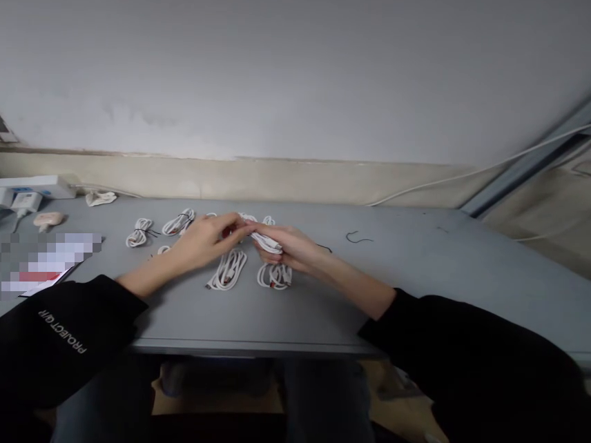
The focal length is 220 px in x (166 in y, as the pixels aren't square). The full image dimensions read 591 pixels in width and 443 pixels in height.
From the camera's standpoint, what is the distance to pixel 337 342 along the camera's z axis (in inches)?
10.06

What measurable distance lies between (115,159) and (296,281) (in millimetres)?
476

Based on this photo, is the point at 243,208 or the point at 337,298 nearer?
the point at 337,298

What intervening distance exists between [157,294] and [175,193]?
1.096ft

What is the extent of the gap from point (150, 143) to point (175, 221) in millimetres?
224

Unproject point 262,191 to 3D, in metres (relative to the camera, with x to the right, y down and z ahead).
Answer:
(-0.078, -0.093, 0.524)

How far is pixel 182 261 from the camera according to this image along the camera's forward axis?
224 mm

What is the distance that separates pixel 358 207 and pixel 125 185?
1.889ft

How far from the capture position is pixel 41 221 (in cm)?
27.6

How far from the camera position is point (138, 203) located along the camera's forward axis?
42.2 cm

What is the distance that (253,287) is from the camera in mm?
290

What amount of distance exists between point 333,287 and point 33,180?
59.1cm

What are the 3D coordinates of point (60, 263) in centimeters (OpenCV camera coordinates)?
(-35.6, 8.5, 24.0)

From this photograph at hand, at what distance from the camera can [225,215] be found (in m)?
0.263

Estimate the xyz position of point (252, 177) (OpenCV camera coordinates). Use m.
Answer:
(-0.094, -0.132, 0.490)

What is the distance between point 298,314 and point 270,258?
9.3cm

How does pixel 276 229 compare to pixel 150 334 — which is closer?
pixel 150 334

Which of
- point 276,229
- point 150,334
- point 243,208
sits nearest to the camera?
point 150,334

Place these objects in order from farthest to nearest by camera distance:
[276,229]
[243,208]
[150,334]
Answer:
[243,208], [276,229], [150,334]

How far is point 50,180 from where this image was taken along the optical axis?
30.9 centimetres

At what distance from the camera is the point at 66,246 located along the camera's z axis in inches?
9.81

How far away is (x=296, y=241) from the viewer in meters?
0.292
